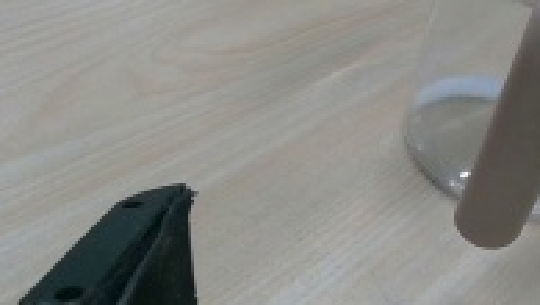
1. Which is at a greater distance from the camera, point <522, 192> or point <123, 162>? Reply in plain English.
Point <123, 162> is the farther one.
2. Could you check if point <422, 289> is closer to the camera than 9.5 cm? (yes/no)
No.
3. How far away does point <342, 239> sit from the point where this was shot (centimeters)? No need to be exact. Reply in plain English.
About 18 cm.
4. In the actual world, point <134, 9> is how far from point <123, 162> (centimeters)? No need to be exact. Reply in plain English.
Best guess: 10 cm.
